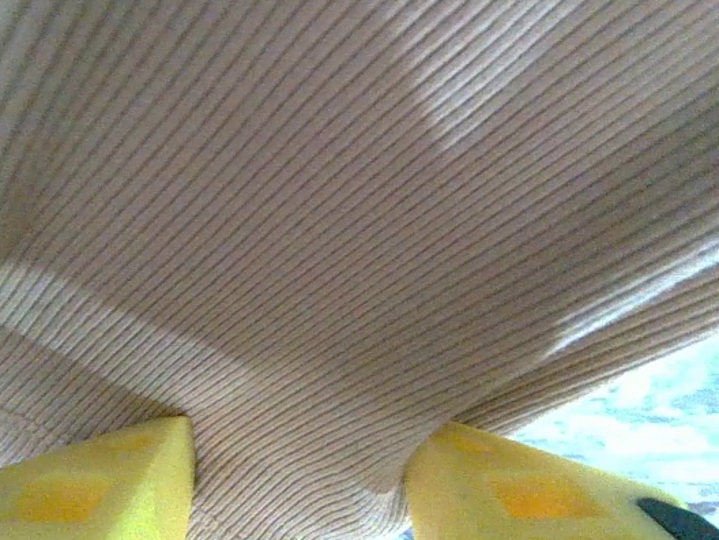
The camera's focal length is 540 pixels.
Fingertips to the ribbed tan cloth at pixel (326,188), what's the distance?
I'd put it at 0.051 m.
